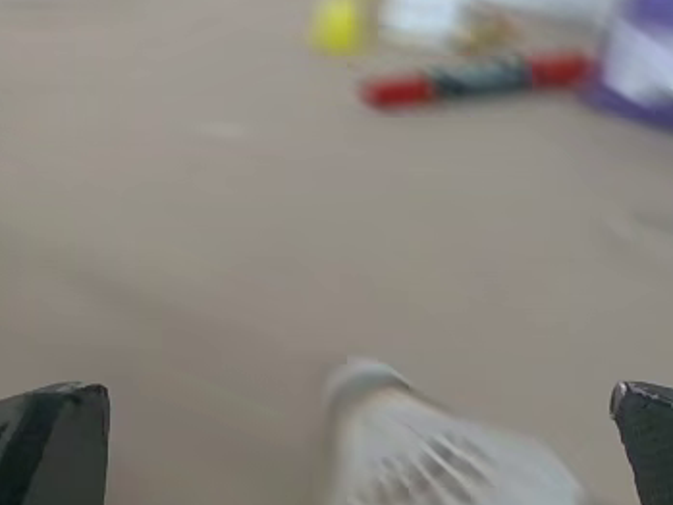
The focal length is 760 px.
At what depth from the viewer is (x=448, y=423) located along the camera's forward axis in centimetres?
23.9

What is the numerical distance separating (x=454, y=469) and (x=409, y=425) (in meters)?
0.021

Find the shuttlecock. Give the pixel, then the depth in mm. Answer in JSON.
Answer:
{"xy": [444, 500], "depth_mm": 214}

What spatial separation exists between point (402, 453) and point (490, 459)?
0.027 meters

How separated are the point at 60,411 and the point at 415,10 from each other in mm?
508

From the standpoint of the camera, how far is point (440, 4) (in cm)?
55.2

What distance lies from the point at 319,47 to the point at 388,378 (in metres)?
0.328

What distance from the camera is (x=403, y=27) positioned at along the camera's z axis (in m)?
0.530

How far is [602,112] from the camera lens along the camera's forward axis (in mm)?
482

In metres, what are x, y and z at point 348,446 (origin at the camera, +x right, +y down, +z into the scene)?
(0.004, 0.059, 0.228)

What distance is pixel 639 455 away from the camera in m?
0.098

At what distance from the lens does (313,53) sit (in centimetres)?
52.0

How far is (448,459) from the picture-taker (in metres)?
0.227

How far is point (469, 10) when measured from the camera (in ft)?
1.798

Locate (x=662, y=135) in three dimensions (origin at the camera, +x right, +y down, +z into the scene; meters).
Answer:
(0.191, -0.067, 0.465)
